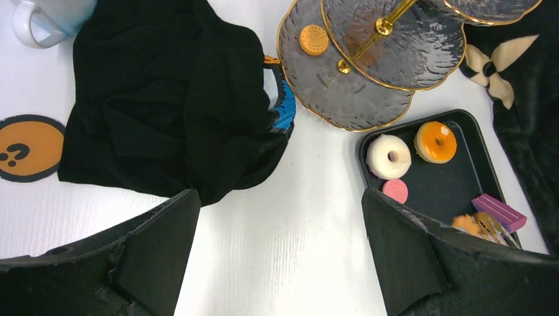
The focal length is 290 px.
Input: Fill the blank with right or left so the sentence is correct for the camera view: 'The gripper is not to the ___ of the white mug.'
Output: left
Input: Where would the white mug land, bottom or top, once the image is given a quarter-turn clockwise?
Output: top
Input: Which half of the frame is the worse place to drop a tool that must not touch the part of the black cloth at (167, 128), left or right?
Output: left
